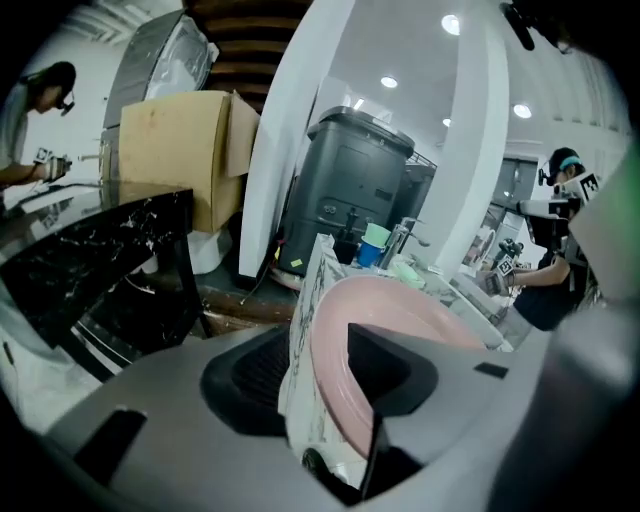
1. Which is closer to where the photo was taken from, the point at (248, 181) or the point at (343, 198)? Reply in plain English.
Of the point at (248, 181) and the point at (343, 198), the one in front from the camera's view is the point at (248, 181).
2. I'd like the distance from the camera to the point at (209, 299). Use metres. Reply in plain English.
From the viewpoint of this photo, the point at (209, 299) is 0.664 meters away.
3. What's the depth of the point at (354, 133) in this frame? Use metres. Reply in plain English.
In camera coordinates, the point at (354, 133) has a depth of 0.591 meters.
